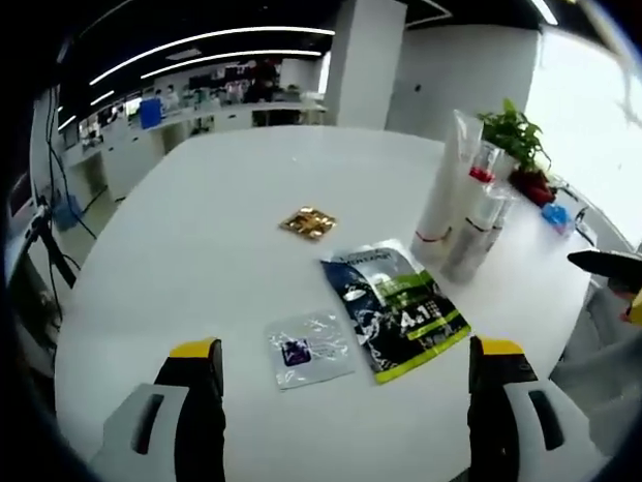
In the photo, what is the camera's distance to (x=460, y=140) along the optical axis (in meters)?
0.16

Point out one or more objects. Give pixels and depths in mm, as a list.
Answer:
- red collar [482, 175]: 197 mm
- round white table [215, 189]: 385 mm
- gold sachet [310, 222]: 308 mm
- purple label [304, 352]: 166 mm
- tall white tube [446, 184]: 196 mm

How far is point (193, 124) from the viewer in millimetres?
2624

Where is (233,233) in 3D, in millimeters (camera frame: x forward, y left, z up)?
(283, 120, 11)

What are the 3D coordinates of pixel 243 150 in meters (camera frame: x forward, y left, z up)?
(0.591, 0.237, 0.271)

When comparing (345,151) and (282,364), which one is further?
(345,151)

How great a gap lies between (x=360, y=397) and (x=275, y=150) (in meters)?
0.62

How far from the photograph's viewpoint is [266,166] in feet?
1.59

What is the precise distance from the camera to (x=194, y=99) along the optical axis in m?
3.39

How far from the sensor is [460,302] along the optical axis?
0.21 m

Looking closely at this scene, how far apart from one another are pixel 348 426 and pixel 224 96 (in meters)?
4.79

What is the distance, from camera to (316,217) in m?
0.32

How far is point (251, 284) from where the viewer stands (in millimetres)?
219

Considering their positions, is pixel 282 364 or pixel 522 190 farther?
pixel 522 190

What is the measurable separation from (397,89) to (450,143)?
11.675 feet

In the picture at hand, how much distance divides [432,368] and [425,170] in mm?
580

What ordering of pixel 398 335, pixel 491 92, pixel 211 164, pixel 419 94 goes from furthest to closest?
1. pixel 419 94
2. pixel 491 92
3. pixel 211 164
4. pixel 398 335

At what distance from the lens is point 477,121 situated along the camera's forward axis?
0.524 ft
